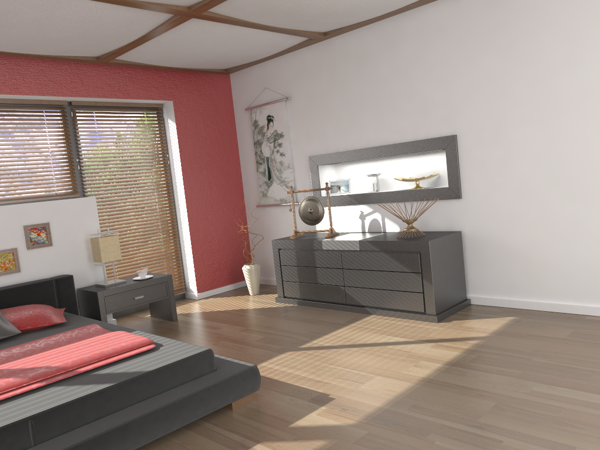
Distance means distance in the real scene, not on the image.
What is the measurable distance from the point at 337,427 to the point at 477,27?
10.1 ft

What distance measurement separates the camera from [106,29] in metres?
3.63

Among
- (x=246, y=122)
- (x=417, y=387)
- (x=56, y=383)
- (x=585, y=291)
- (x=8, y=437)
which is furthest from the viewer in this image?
(x=246, y=122)

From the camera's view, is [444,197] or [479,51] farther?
[444,197]

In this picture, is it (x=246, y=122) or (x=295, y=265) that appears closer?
(x=295, y=265)

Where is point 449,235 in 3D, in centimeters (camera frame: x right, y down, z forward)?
(115, 8, 400)

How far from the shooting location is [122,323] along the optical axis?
486 centimetres

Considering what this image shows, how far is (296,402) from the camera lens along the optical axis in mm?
2707

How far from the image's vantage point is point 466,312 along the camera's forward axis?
4.01 metres

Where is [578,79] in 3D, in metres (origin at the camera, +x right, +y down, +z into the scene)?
(1.86, -0.97, 3.47)

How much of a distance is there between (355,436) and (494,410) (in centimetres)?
66

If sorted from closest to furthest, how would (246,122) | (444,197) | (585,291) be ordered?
(585,291)
(444,197)
(246,122)

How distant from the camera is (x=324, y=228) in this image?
5.23 m

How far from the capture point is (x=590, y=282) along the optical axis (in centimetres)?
359

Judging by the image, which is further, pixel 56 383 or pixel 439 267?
pixel 439 267

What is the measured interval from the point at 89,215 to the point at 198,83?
192 centimetres

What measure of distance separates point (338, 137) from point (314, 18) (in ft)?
4.30

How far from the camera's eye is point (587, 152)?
11.5 feet

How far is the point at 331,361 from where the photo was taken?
3.25 m

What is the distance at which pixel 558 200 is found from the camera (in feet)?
12.0

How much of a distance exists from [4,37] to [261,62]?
7.81 feet

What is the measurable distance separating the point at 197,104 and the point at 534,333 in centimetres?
398

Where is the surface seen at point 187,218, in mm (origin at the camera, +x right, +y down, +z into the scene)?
(-1184, -71, 5482)
